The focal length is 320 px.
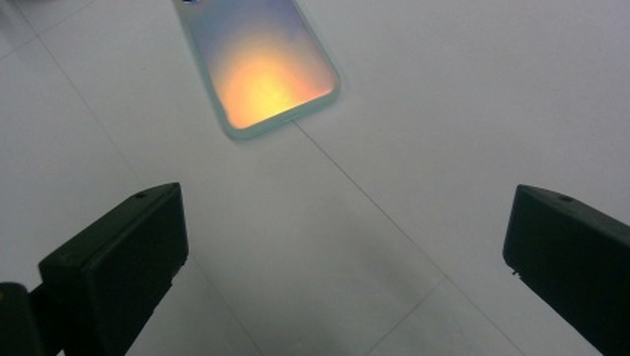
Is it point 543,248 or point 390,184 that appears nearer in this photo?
point 543,248

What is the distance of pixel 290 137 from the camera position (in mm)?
191

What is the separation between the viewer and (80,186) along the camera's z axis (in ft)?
0.629

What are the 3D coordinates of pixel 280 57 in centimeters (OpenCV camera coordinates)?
(-2.2, -7.9, 21.1)

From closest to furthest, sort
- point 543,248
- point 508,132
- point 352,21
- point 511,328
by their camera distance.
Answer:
point 543,248
point 511,328
point 508,132
point 352,21

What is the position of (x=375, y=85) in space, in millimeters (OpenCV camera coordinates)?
(37, -57, 199)

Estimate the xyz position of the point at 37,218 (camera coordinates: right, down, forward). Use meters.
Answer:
(-0.161, 0.024, 0.187)

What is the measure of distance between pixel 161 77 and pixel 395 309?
0.200m

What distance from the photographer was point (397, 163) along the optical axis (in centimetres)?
18.1

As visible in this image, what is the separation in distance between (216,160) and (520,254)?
0.514 feet

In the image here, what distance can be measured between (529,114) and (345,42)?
0.392 ft

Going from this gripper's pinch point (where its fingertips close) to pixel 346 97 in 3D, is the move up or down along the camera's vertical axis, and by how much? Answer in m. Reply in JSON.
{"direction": "up", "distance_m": 0.056}

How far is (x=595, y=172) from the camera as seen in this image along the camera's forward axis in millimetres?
171

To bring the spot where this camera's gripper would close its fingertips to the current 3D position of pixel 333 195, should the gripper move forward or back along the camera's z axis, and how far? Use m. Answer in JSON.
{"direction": "forward", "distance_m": 0.066}

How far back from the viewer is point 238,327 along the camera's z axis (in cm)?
16.0

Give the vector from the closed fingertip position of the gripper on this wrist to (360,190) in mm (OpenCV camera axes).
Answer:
(16, 1, 65)

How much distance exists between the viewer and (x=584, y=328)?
70 mm

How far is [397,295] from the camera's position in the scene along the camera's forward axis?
0.520ft

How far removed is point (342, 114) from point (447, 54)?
3.11 inches

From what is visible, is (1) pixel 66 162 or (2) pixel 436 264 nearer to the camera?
(2) pixel 436 264

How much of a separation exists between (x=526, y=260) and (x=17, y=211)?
0.834 feet

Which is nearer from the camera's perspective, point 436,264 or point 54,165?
point 436,264

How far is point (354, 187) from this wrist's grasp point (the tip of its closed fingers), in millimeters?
67

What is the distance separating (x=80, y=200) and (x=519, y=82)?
27.0 centimetres

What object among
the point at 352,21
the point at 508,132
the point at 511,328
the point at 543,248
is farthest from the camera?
the point at 352,21

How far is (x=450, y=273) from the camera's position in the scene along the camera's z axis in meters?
0.160

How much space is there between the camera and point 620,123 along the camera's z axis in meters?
0.179
